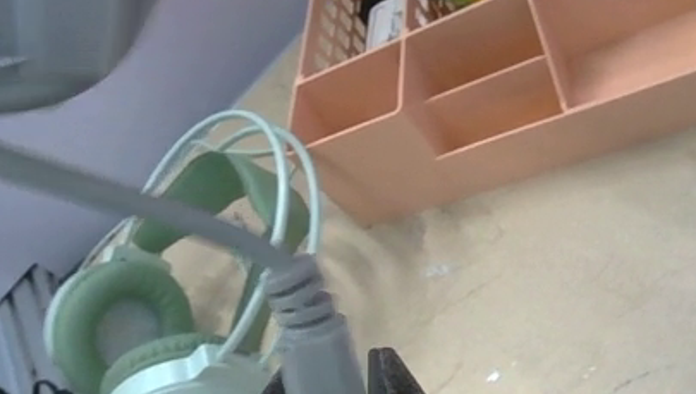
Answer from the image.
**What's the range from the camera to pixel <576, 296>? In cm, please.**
40.2 centimeters.

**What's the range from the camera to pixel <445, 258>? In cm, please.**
46.9 centimeters.

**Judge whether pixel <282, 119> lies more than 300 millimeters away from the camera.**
Yes.

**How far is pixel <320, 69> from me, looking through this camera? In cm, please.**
53.7 centimeters.

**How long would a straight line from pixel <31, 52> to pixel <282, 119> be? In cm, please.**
56.1 centimeters.

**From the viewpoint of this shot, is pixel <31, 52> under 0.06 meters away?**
No.

